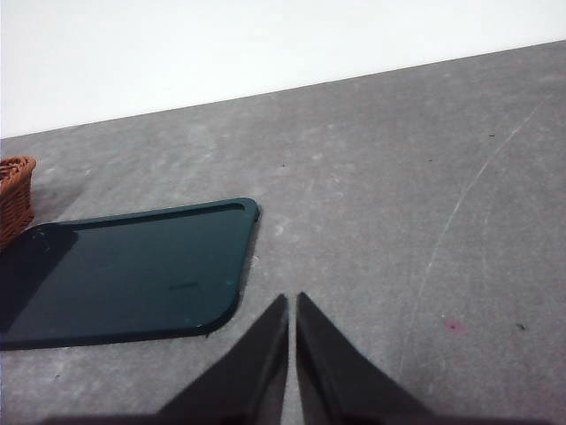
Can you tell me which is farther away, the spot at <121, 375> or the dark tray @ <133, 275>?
The dark tray @ <133, 275>
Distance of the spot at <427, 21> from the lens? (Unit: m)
Roughly 0.609 meters
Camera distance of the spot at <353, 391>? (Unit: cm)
Roughly 7.2 centimeters
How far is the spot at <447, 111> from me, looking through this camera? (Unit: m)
Roughly 0.493 meters
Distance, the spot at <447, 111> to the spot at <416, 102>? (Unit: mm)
Roughly 54 millimeters
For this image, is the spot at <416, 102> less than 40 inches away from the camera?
Yes
